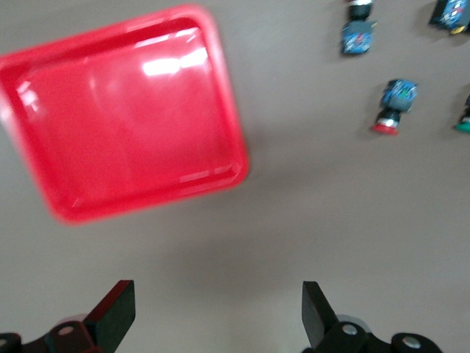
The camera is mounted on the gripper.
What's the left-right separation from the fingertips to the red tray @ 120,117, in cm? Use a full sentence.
The lateral offset of the red tray @ 120,117 from the gripper fingertips is 17.4 cm to the left.
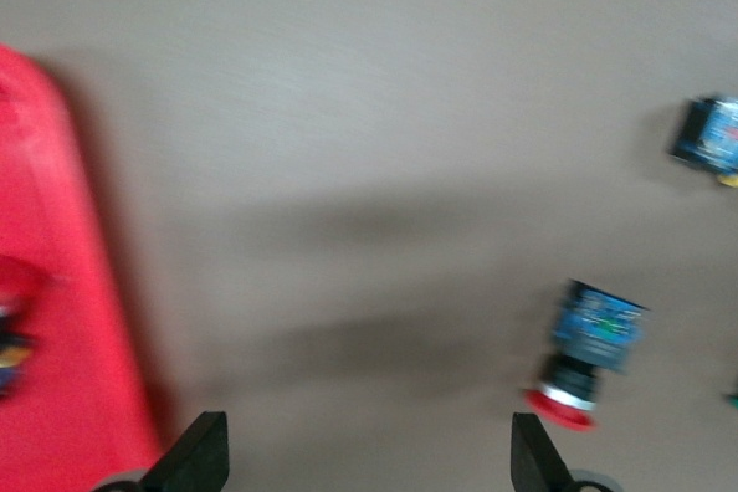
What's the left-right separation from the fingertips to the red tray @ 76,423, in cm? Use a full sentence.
The lateral offset of the red tray @ 76,423 from the gripper fingertips is 17.3 cm to the left.
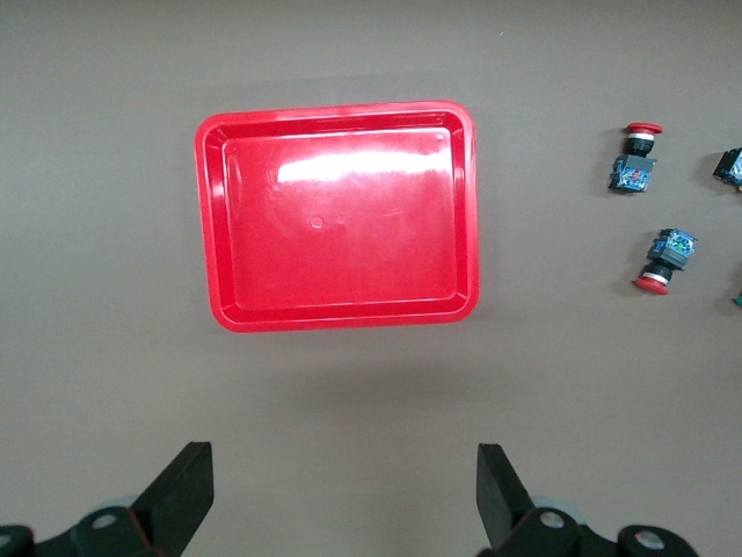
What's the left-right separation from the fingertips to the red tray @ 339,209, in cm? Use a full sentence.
The lateral offset of the red tray @ 339,209 from the gripper fingertips is 3.5 cm to the left.
